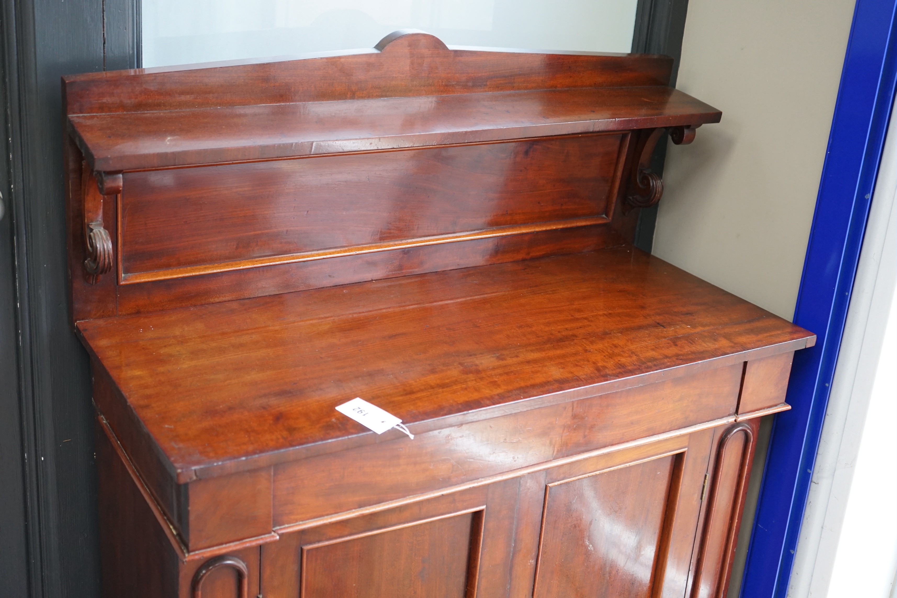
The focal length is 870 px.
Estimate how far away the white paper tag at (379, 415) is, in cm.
133.0
